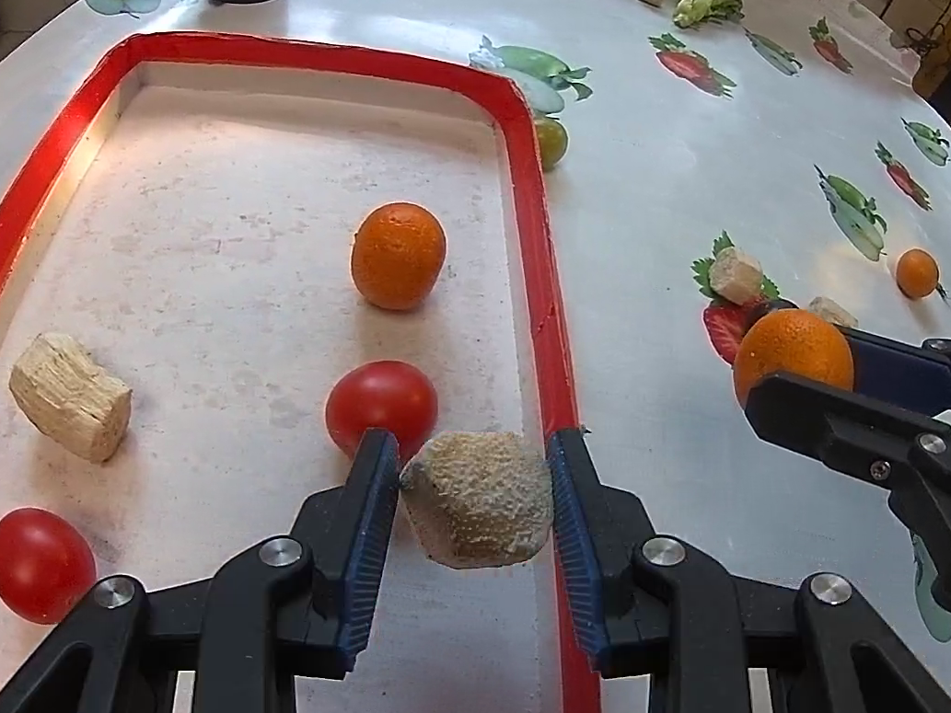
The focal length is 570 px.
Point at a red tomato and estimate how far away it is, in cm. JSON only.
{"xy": [383, 394], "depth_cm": 15.7}
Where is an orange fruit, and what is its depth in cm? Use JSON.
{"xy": [398, 253], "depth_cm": 18.2}
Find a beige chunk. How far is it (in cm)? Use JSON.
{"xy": [65, 394], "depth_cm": 13.0}
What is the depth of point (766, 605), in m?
0.068
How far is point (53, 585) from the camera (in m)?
0.101
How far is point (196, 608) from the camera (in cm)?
7.0
